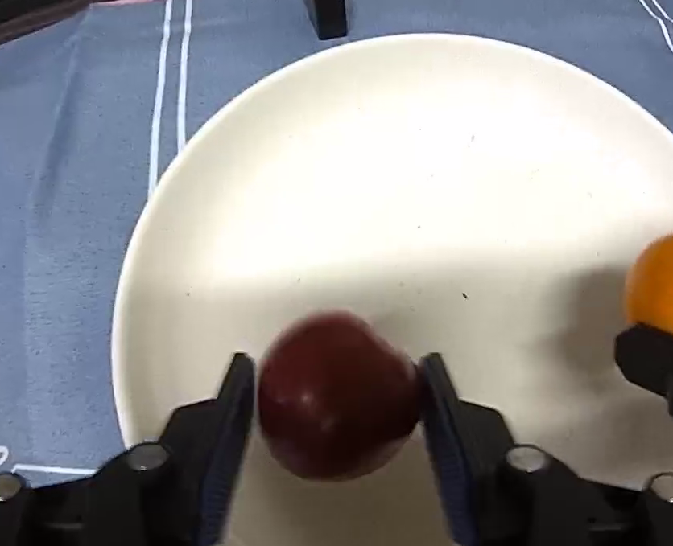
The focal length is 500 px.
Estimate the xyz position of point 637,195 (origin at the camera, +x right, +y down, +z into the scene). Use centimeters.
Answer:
(13.7, -3.3, 19.2)

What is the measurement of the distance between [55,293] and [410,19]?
22.8cm

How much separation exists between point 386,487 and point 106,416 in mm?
105

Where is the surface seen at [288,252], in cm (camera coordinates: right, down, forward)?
(-1.8, -0.8, 18.6)

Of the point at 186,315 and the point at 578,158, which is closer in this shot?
the point at 186,315

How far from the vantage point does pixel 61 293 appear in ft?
0.601

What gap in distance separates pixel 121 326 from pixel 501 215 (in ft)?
0.496

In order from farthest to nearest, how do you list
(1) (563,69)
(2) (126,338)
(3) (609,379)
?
(1) (563,69) > (3) (609,379) > (2) (126,338)

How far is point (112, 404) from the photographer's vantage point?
0.169 meters

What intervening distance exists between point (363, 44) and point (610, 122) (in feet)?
0.390

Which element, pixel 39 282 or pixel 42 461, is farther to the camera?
pixel 39 282

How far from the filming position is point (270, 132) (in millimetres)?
189

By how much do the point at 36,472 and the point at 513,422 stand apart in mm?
183

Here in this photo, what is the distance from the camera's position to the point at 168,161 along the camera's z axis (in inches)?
8.41

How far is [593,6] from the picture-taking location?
245 millimetres

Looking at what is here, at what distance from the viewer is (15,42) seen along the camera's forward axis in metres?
0.253

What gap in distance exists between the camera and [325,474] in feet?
0.343

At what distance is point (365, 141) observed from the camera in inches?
7.90

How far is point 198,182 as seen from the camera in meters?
0.175

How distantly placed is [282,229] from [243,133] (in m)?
0.041

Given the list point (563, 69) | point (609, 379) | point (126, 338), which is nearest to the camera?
point (126, 338)

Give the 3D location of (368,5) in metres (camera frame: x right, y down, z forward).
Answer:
(0.019, -0.153, 0.253)

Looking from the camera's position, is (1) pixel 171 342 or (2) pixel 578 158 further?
(2) pixel 578 158
